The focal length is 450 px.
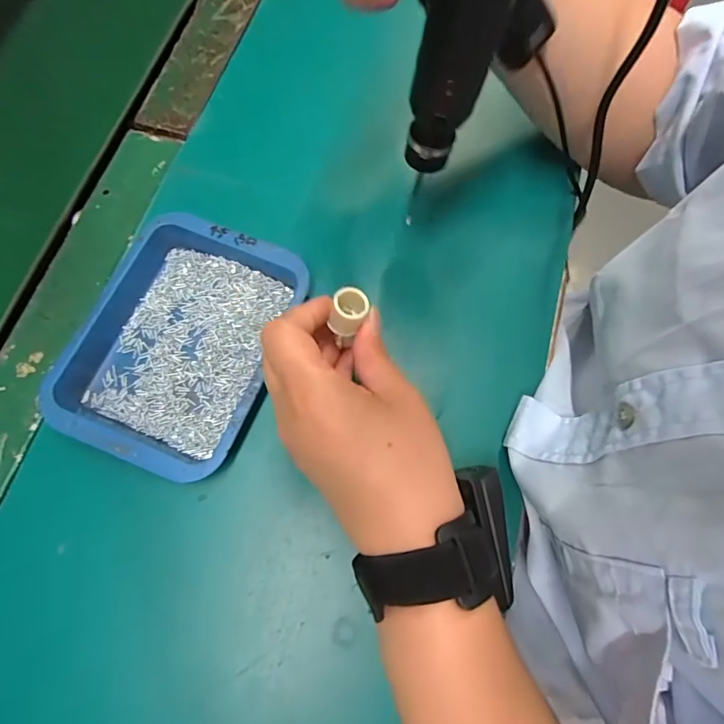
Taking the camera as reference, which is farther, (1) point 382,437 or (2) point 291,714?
(2) point 291,714

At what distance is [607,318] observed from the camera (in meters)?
0.252

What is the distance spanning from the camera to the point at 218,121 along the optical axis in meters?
0.362

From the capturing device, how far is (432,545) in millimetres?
189

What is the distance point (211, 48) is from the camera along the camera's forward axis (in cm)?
38.0

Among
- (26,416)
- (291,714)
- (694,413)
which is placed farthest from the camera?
(291,714)

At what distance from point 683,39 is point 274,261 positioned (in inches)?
11.39

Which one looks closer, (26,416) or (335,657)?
(26,416)

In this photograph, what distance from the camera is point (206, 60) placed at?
1.233ft

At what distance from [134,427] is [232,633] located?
1.364 feet

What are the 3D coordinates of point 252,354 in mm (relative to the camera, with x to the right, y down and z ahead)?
(-73, -5, 297)

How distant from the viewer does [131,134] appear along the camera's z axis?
35.3 centimetres

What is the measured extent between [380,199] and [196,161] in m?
0.147

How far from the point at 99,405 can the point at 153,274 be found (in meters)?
0.095

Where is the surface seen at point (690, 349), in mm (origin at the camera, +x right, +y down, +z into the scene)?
(137, -5, 186)

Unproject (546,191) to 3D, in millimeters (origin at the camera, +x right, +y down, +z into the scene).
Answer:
(143, -133, 346)

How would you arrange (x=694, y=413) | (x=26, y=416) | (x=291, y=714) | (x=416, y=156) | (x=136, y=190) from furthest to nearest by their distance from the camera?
(x=291, y=714)
(x=136, y=190)
(x=26, y=416)
(x=416, y=156)
(x=694, y=413)

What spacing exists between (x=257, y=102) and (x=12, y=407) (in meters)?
0.292

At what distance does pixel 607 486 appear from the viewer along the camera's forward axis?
0.656ft

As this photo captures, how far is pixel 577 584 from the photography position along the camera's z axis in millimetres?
212

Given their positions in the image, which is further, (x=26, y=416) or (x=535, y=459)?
(x=26, y=416)

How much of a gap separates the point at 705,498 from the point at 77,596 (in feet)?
2.113

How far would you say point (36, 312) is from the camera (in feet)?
1.004
